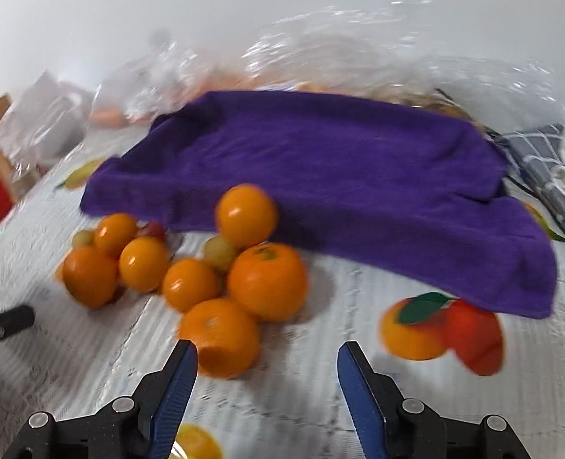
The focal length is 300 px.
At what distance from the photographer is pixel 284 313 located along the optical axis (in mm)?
145

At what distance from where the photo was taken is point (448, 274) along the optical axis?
0.162 m

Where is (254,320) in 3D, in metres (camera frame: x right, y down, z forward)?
(-0.015, 0.047, 0.152)

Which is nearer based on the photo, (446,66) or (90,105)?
(446,66)

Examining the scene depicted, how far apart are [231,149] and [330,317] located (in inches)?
8.04

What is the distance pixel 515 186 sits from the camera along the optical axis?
10.11 inches

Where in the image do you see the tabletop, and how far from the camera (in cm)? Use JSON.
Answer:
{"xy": [310, 426], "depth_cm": 11.5}

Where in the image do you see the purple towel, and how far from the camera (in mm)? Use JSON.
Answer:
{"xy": [334, 172], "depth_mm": 254}

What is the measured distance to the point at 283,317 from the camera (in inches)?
5.80

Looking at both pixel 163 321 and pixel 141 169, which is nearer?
pixel 163 321

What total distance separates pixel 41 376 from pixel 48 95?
0.525 m

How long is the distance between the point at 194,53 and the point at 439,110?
34.0cm

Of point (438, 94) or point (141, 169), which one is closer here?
point (141, 169)

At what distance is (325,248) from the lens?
18.9 cm

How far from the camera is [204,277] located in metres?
0.155

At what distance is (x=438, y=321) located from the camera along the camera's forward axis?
15.1 cm

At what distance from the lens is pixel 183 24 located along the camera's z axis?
402mm

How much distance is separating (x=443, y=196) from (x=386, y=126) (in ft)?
0.400

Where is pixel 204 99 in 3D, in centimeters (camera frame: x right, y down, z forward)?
(-9.1, -16.0, 33.2)
